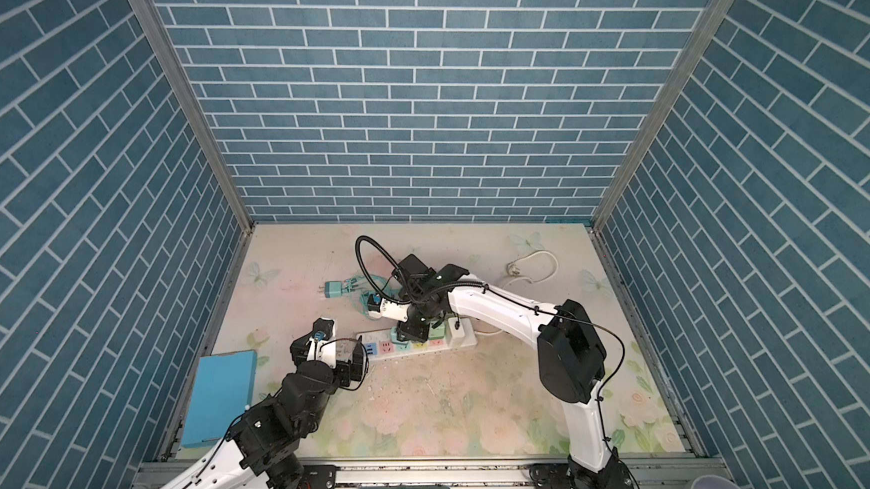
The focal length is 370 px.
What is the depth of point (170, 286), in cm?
87.2
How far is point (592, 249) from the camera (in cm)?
119.1
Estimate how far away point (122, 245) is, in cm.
72.6
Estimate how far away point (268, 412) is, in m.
0.572
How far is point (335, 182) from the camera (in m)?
1.161
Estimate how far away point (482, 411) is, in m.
0.852
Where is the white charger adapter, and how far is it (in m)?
(458, 336), 0.884 m
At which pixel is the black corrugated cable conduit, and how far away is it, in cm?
(362, 237), 74.6 cm
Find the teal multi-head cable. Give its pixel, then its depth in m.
(369, 283), 0.781 m
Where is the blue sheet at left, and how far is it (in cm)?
(222, 390), 85.0 cm
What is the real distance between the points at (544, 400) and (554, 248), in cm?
50.6
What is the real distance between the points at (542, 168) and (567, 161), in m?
0.074
